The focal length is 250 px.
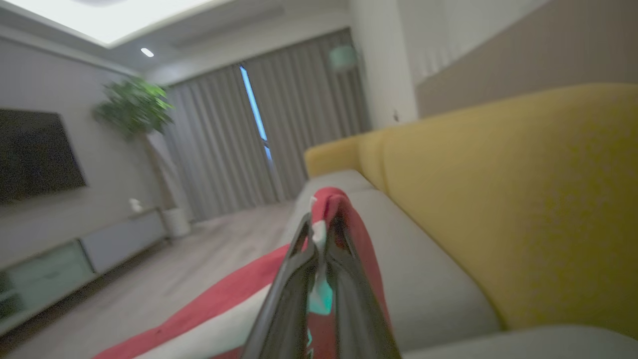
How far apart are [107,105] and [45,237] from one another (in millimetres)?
1478

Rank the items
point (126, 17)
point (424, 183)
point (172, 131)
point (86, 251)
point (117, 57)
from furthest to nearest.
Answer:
point (172, 131) → point (117, 57) → point (126, 17) → point (86, 251) → point (424, 183)

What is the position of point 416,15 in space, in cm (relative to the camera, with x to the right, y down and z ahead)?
(58.1, -110.5, 144.2)

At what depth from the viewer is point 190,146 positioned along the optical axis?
354.8cm

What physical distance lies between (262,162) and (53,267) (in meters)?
2.406

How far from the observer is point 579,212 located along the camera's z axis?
35.8 centimetres

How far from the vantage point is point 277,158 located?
11.577 ft

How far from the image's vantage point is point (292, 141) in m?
3.471

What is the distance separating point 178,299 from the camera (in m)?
1.486

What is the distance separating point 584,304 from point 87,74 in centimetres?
399.0

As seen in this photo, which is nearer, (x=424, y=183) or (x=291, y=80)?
(x=424, y=183)

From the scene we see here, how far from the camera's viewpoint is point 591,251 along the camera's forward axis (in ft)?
1.196

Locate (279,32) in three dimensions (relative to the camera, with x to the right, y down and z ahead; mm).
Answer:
(-508, -2149, 3131)

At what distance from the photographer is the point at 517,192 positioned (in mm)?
399

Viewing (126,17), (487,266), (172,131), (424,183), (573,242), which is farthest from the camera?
(172,131)

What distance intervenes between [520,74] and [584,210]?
55.3 centimetres

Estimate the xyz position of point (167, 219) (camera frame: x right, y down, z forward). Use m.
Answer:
(-1.760, 0.234, 2.834)

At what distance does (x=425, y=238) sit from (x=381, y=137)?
916 millimetres

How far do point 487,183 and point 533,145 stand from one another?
102mm

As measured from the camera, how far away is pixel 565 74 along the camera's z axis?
560 millimetres

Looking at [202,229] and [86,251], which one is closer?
[86,251]

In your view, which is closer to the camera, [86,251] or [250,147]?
[86,251]

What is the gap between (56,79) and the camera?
86.97 inches
